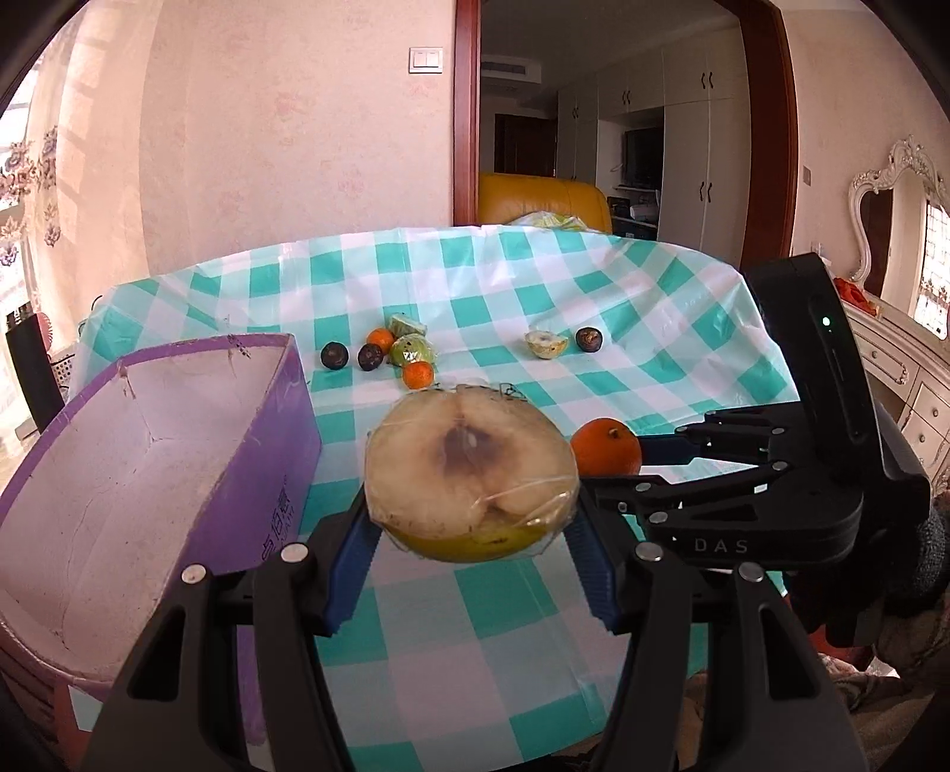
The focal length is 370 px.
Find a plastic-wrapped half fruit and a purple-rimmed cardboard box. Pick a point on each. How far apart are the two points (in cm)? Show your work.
Plastic-wrapped half fruit: at (469, 472), depth ≈ 9.4 cm
Purple-rimmed cardboard box: at (186, 454), depth ≈ 31.3 cm
Offset across the image ≈ 32.6 cm
Depth offset = 31.3 − 9.4 = 21.9 cm
Straight-line distance = √(offset across the image² + depth offset²) = √(32.6² + 21.9²) = 39.3 cm
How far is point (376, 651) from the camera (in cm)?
18.1
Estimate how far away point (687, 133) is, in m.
1.64
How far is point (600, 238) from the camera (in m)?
0.66
